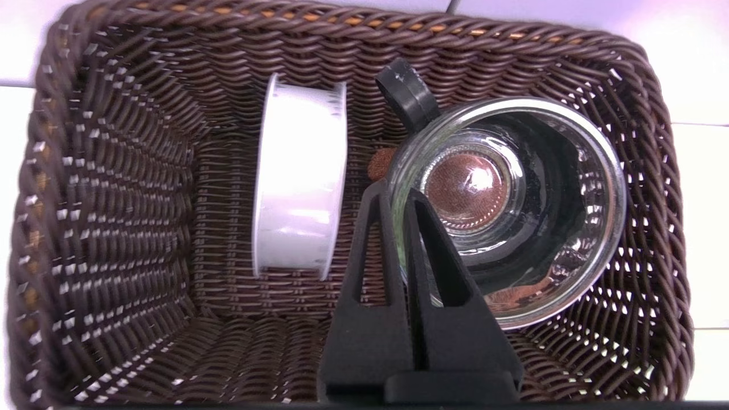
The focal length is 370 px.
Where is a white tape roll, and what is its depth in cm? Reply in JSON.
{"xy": [299, 176], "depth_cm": 16.2}
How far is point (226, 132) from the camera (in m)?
0.26
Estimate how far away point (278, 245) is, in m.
0.17
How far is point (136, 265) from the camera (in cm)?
19.5
